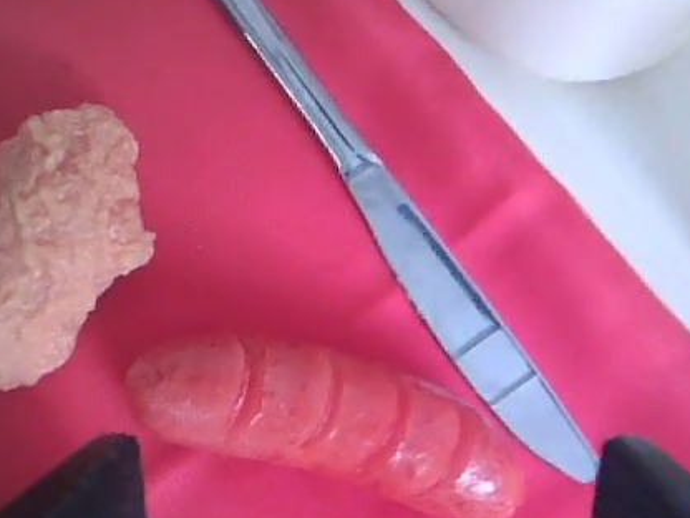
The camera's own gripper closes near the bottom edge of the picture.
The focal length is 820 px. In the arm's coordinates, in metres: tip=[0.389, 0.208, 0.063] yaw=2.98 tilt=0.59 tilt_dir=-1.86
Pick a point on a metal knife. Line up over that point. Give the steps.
Metal knife: at (403, 256)
Where the gripper would land: (343, 482)
Offset right in the picture: about 0.016 m
Offset up in the picture: about 0.056 m
Picture right, in the arm's axes = (cos(yaw), sin(yaw)) = (cos(2.98), sin(2.98)) = (-0.987, 0.161)
Picture up, in the arm's axes = (-sin(yaw), cos(yaw)) = (-0.161, -0.987)
Move = offset right * picture right + offset up * picture up = 0.016 * (-0.987, 0.161) + 0.056 * (-0.161, -0.987) = (-0.025, -0.053) m
New position = tip + move = (0.389, 0.208) + (-0.025, -0.053) = (0.364, 0.155) m
Distance to move = sqrt((-0.025)^2 + (-0.053)^2) = 0.059 m
Lined up before moving (within 0.02 m)? 0.059 >= 0.02, so no
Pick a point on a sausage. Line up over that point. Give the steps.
Sausage: at (322, 420)
Where the gripper would land: (343, 482)
Offset right in the picture: about -0.005 m
Offset up in the picture: about 0.012 m
Picture right, in the arm's axes = (cos(yaw), sin(yaw)) = (cos(2.98), sin(2.98)) = (-0.987, 0.161)
Picture up, in the arm's axes = (-sin(yaw), cos(yaw)) = (-0.161, -0.987)
Move = offset right * picture right + offset up * picture up = -0.005 * (-0.987, 0.161) + 0.012 * (-0.161, -0.987) = (0.003, -0.013) m
New position = tip + move = (0.389, 0.208) + (0.003, -0.013) = (0.392, 0.195) m
Distance to move = sqrt(0.003^2 + (-0.013)^2) = 0.013 m
Lined up before moving (within 0.02 m)? 0.013 < 0.02, so yes
